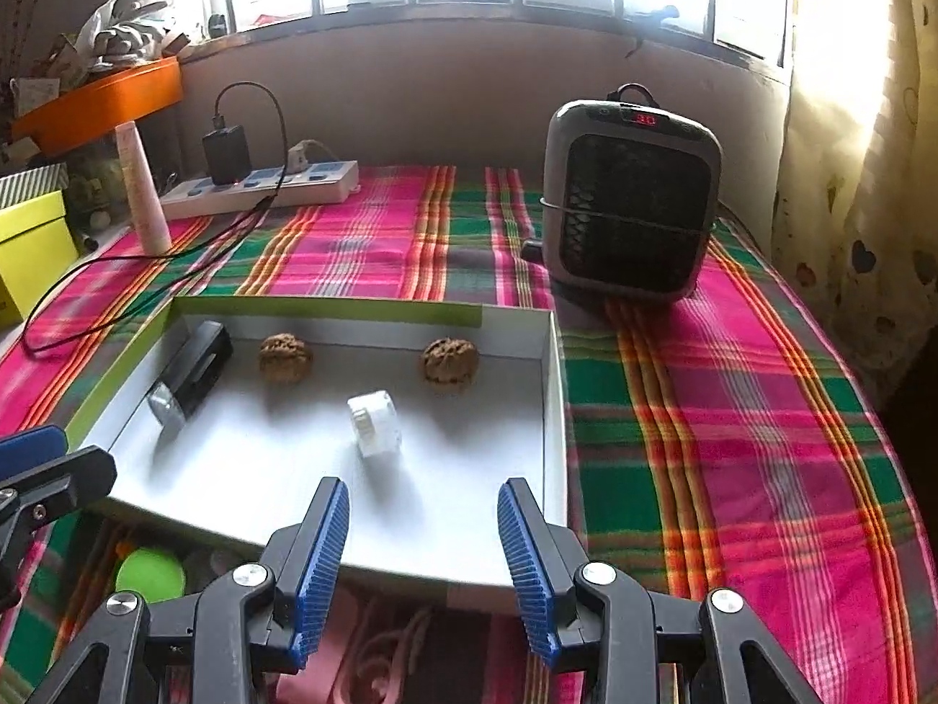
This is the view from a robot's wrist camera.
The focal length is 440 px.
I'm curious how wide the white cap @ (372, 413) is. A grasp on the white cap @ (372, 413) requires a jaw opening of about 20 mm.
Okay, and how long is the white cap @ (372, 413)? The actual length of the white cap @ (372, 413) is close to 28 mm.
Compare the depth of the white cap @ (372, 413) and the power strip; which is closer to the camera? Checking the white cap @ (372, 413) against the power strip, the one with less depth is the white cap.
